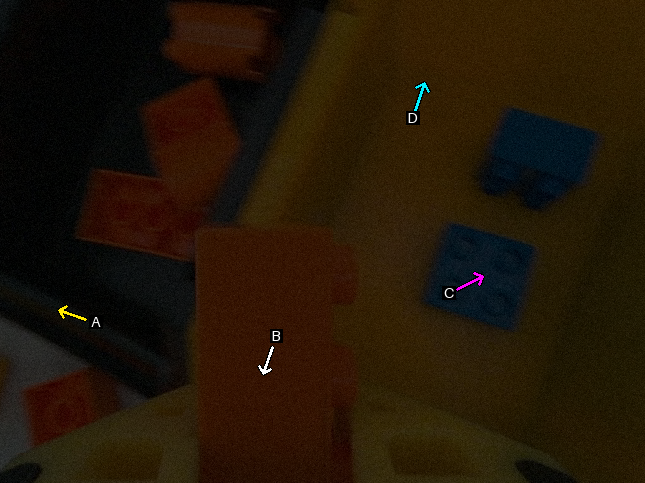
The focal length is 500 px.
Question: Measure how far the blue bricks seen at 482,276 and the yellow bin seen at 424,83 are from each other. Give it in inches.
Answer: 3.4 inches

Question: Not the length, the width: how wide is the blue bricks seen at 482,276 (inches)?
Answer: 1.3 inches

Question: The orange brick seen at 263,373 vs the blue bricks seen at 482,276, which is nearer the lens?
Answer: the orange brick

